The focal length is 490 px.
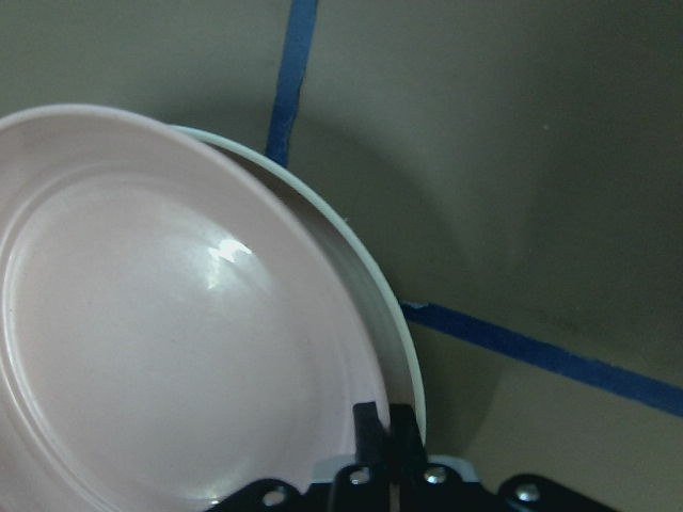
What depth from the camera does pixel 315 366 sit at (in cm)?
15.8

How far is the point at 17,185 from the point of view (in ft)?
0.544

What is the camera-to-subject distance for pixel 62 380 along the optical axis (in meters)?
0.187

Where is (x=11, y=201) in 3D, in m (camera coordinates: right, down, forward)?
(-0.114, -0.020, 0.169)

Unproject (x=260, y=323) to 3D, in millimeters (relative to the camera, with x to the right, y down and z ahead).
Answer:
(-27, 21, 158)

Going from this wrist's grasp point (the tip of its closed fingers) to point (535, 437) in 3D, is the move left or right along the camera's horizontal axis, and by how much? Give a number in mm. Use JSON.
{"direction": "right", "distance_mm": 58}

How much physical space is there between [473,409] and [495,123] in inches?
4.13

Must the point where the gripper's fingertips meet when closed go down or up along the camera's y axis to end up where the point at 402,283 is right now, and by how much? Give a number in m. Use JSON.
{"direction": "up", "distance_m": 0.048}

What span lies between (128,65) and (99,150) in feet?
0.220

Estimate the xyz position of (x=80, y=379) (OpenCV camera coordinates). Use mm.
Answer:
(-98, 45, 185)

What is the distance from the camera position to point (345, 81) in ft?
0.573

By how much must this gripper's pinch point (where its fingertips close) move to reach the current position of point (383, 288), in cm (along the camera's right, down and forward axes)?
(0.2, -4.7, 1.7)

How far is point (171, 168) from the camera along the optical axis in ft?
0.491

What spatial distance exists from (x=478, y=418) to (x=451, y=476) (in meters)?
0.080

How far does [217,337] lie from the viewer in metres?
0.163

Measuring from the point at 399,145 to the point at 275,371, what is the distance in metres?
0.088

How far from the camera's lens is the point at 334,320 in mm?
149

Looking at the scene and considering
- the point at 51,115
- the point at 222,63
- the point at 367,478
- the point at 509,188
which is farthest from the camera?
the point at 222,63

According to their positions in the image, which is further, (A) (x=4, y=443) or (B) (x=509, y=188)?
(A) (x=4, y=443)

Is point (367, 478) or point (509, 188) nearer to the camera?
point (367, 478)

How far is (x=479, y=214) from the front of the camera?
6.71 inches

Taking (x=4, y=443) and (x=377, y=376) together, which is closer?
(x=377, y=376)

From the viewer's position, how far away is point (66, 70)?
0.694ft

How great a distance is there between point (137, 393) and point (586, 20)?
7.56 inches

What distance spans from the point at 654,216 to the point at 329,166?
10.9 cm

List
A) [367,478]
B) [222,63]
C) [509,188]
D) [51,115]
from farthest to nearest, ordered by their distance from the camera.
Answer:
[222,63] → [509,188] → [51,115] → [367,478]

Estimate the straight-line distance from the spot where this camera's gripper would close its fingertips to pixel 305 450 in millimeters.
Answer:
27
